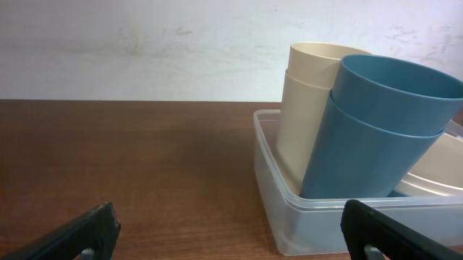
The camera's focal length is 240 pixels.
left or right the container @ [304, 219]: right
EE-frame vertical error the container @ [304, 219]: down by 0.10 m
